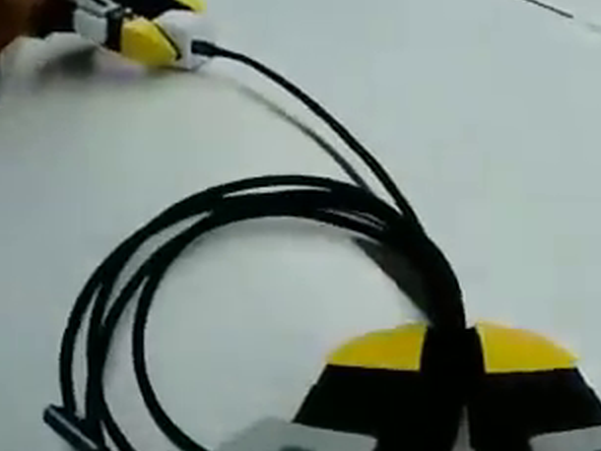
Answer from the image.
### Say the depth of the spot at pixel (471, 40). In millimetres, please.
Looks like 296mm.

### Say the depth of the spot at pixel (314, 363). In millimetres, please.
Looks like 134mm.

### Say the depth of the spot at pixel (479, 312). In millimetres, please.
Looks like 135mm.

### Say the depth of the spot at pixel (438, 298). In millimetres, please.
Looks like 137mm.

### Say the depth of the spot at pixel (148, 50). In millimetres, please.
Looks like 275mm.

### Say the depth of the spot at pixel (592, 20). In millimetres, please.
Looks like 334mm.

